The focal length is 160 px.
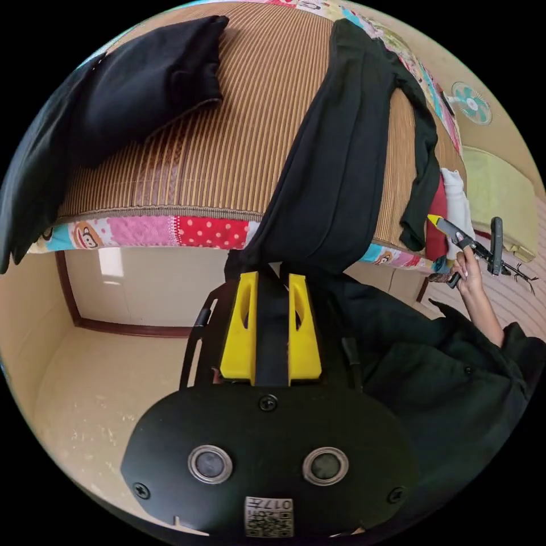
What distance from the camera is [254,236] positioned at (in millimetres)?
238

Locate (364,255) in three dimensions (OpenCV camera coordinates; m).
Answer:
(0.205, -0.055, 0.339)

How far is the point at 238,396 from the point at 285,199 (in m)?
0.225

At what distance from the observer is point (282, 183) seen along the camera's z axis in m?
0.199

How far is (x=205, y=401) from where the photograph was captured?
0.044 metres

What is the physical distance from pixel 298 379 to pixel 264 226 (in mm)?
205

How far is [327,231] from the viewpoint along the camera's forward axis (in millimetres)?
254

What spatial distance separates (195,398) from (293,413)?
35 mm

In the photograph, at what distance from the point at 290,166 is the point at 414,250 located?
1.480 ft

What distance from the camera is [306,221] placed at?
0.789ft

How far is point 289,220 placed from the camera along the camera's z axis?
23.5cm

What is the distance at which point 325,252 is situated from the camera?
28.8cm

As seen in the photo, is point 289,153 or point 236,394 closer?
point 236,394

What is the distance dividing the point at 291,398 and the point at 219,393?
0.026 meters

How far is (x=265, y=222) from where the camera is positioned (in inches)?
8.77

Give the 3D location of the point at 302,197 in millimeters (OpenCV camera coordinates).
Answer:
(39, -122, 220)

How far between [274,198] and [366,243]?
206 millimetres

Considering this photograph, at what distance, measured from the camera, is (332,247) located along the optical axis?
0.281m

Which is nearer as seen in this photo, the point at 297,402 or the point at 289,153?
the point at 297,402

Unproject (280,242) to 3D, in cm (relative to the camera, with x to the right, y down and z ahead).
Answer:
(0.8, -5.9, 25.5)
